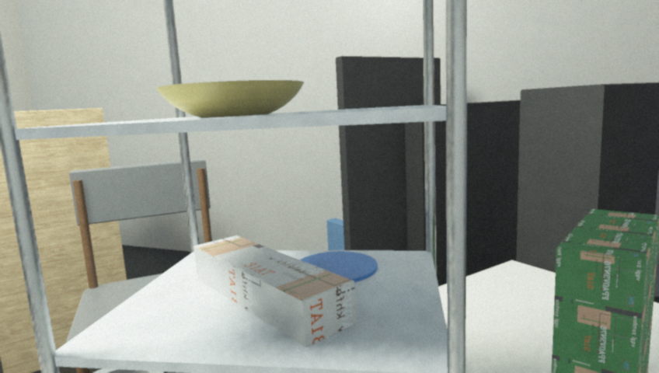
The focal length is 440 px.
1. Give me the range from the camera to the bowl located at <231, 97>. Answer in inches. Tell me briefly.
About 11.9 inches from the camera.
2. distance camera the box located at <278, 288>
Answer in inches. Tell me briefly.
I'd say 12.9 inches.
3. Checking: how far is the spot at pixel <328, 350> from my camera right now? Answer in inches. Tell me briefly.
Approximately 12.0 inches.
4. Say the depth of the spot at pixel <504, 53>. Answer in inches. Tell me briefly.
Estimated at 89.3 inches.
5. Depth-wise, which is further back, the spot at pixel <648, 275> or the spot at pixel <502, 52>? Tell me briefly.
The spot at pixel <502, 52>, I'd say.
6. is the spot at pixel <345, 281> further away than 8 inches from cam
yep
7. How far does the camera sit from the spot at pixel <609, 315>? Answer in inches. Tell me briefly.
It's roughly 13.8 inches from the lens.
